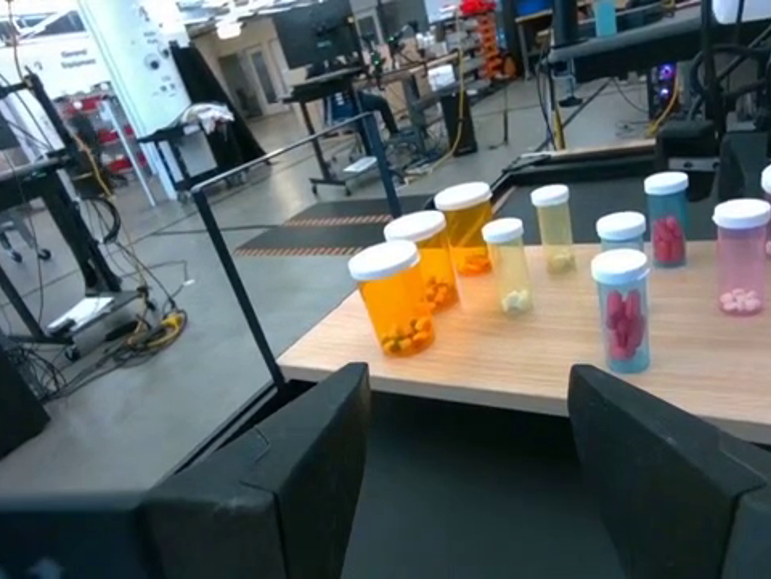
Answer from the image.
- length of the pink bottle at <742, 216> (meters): 0.064
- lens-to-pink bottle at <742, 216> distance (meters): 0.268
